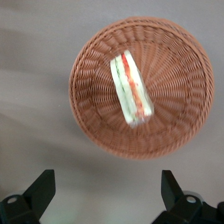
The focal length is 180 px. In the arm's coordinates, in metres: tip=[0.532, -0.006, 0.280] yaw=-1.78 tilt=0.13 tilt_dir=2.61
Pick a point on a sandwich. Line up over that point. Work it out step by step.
Sandwich: pixel (131, 89)
Spot straight below the gripper: (121, 104)
Offset right in the image ≈ 0.021 m
Offset up in the image ≈ 0.049 m
Image right, in the arm's axes = (cos(yaw), sin(yaw)) = (cos(-1.78), sin(-1.78)) = (-0.208, -0.978)
Image up, in the arm's axes = (-sin(yaw), cos(yaw)) = (0.978, -0.208)
Move = offset right * image right + offset up * image up = 0.021 * (-0.208, -0.978) + 0.049 * (0.978, -0.208) = (0.044, -0.031) m
Goal = tip + move = (0.532, -0.006) + (0.044, -0.031) = (0.576, -0.037) m
Length of the move = sqrt(0.044^2 + (-0.031)^2) = 0.054 m
Lined up before moving (within 0.02 m)? 0.054 >= 0.02, so no
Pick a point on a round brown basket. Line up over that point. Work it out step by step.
Round brown basket: pixel (185, 60)
Spot straight below the gripper: (121, 104)
Offset right in the image ≈ 0.134 m
Offset up in the image ≈ 0.096 m
Image right, in the arm's axes = (cos(yaw), sin(yaw)) = (cos(-1.78), sin(-1.78)) = (-0.208, -0.978)
Image up, in the arm's axes = (-sin(yaw), cos(yaw)) = (0.978, -0.208)
Move = offset right * image right + offset up * image up = 0.134 * (-0.208, -0.978) + 0.096 * (0.978, -0.208) = (0.066, -0.151) m
Goal = tip + move = (0.532, -0.006) + (0.066, -0.151) = (0.598, -0.157) m
Length of the move = sqrt(0.066^2 + (-0.151)^2) = 0.165 m
Lined up before moving (within 0.02 m)? 0.165 >= 0.02, so no
